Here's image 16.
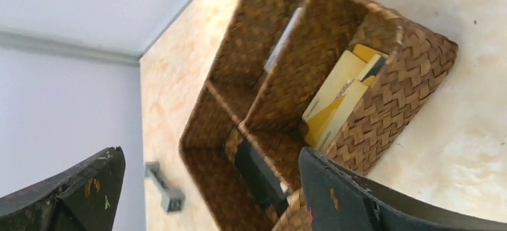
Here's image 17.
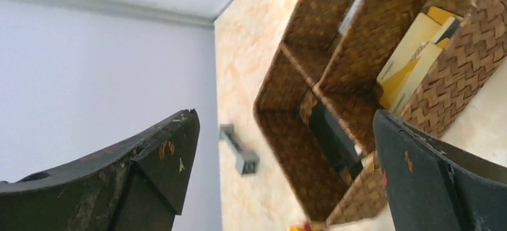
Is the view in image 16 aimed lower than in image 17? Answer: No
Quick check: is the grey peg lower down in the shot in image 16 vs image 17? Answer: Yes
